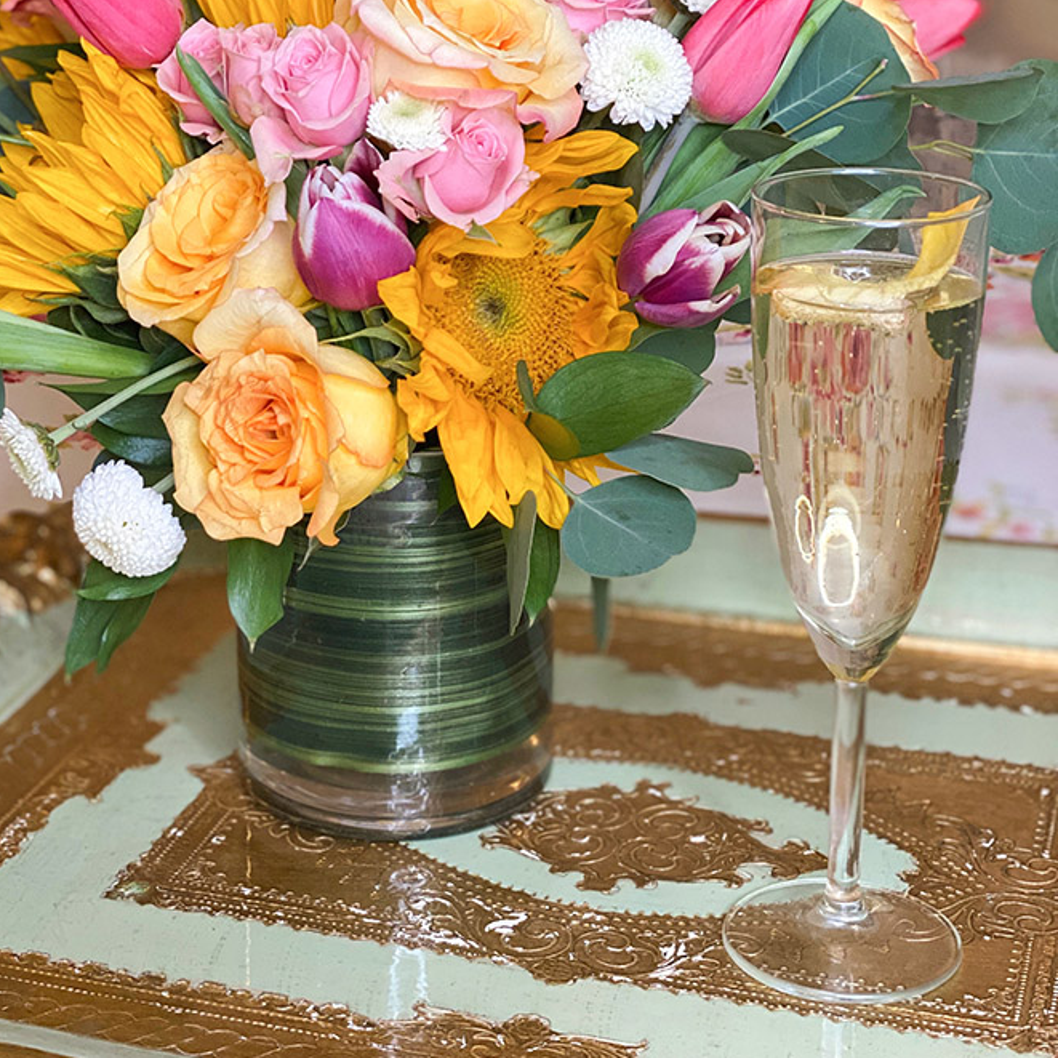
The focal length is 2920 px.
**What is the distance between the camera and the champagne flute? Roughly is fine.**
0.78 m.

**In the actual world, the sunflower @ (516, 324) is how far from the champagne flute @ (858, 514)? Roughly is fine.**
0.11 m.

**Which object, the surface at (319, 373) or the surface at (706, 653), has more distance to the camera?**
The surface at (706, 653).

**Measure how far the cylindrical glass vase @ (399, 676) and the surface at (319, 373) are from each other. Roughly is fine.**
0.13 m.

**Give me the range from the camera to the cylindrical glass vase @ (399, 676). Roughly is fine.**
0.88 m.

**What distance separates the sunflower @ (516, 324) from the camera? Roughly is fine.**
0.81 m.

